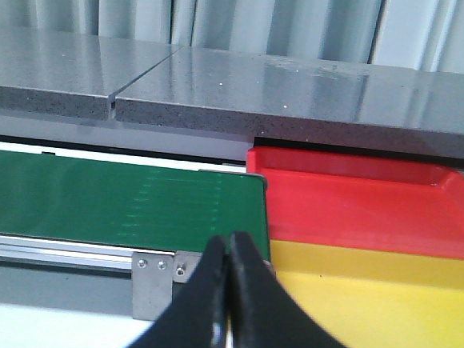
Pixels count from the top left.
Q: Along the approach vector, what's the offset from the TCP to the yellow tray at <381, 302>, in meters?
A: 0.205 meters.
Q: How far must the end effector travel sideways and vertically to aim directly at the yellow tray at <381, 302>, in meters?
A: Right by 0.141 meters, down by 0.188 meters.
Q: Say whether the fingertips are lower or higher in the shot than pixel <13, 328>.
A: Higher.
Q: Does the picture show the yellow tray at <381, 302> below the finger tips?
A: Yes.
